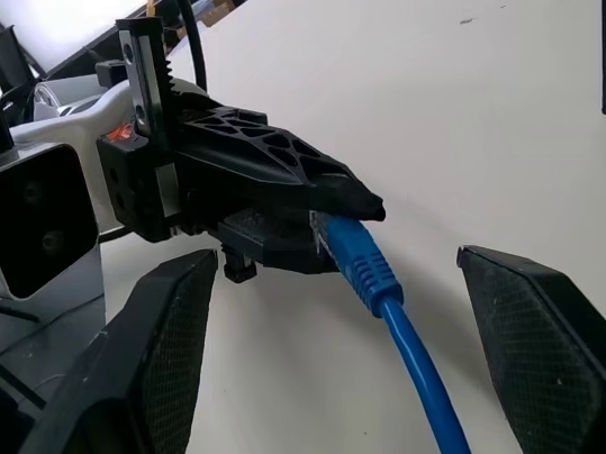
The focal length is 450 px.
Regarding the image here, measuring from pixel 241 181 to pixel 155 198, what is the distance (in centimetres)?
4.0

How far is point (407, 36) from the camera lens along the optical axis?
352mm

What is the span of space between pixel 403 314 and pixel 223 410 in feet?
0.474

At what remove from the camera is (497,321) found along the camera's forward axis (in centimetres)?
8.5

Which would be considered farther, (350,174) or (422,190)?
(422,190)

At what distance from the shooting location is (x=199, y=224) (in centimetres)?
16.3

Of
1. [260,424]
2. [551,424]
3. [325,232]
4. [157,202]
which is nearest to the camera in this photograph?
[551,424]

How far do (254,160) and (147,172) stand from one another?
0.136 ft

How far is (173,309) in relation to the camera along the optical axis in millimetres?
71

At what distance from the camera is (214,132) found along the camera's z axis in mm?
144

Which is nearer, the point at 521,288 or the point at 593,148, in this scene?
the point at 521,288

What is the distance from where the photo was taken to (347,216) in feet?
0.385

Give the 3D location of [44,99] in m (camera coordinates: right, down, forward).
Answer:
(-0.116, -0.057, 0.194)

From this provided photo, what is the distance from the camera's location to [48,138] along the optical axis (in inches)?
6.19

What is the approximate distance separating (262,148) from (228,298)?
14.4cm

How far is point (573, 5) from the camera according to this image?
287mm

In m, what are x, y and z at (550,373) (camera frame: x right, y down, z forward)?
(0.038, 0.022, 0.068)

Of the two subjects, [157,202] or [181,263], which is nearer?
[181,263]

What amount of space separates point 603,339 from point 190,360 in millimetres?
65

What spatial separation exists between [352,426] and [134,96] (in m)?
0.149

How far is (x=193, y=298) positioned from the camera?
8.2cm

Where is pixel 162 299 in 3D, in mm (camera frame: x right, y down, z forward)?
(-23, 12, 72)

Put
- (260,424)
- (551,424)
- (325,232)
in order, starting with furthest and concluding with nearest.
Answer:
(260,424)
(325,232)
(551,424)
